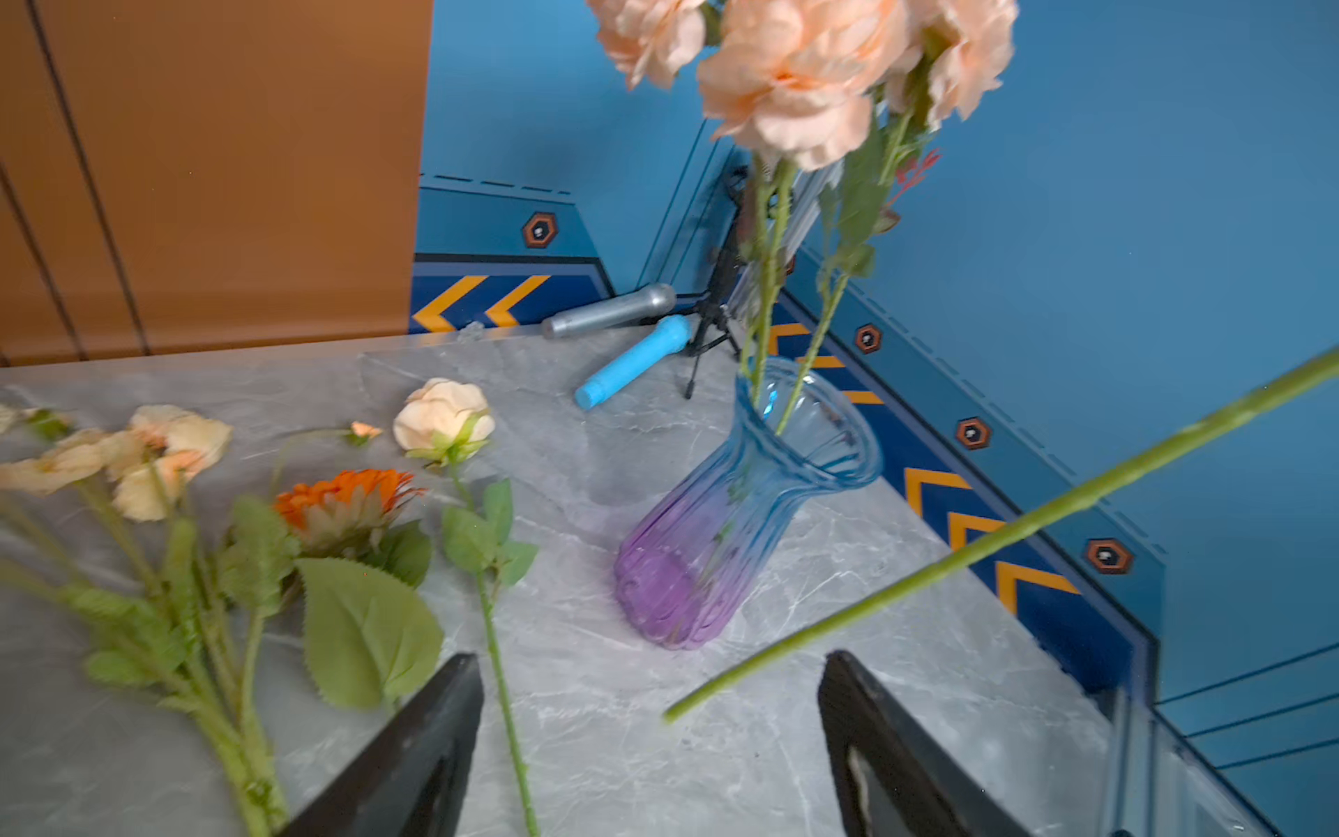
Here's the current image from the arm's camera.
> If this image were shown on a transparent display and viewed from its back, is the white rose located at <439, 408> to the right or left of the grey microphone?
Right.
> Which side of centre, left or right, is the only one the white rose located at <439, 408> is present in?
Left.
